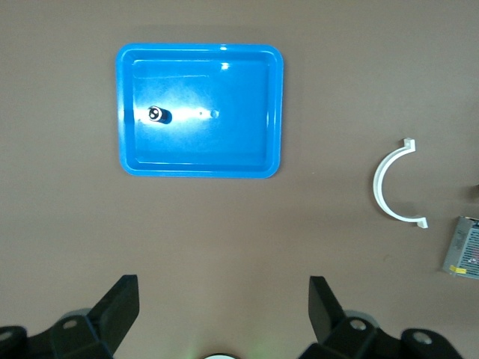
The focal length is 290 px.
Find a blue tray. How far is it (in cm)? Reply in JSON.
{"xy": [203, 149], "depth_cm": 62.4}
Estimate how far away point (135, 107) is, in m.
0.609
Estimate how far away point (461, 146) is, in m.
0.620
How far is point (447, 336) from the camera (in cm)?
69.5
